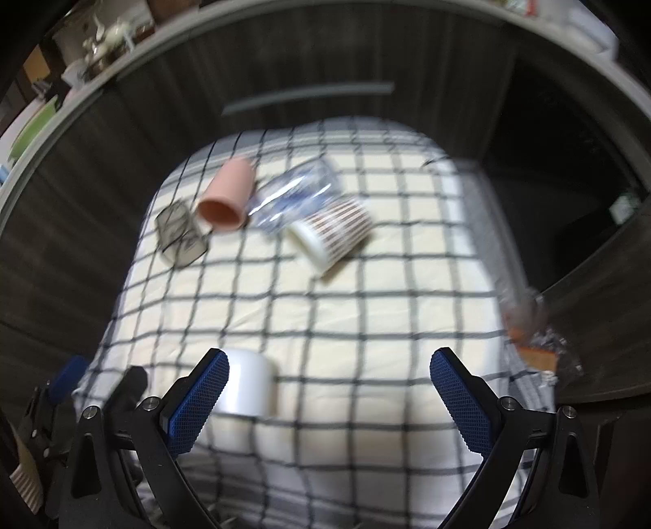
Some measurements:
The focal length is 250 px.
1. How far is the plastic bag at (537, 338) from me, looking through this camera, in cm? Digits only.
48.0
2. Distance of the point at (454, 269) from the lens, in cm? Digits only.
28.3
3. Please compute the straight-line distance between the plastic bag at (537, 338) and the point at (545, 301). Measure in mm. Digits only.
101
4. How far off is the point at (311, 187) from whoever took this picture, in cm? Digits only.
29.4
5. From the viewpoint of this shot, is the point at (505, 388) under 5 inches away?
No
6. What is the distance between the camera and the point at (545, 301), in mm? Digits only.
464
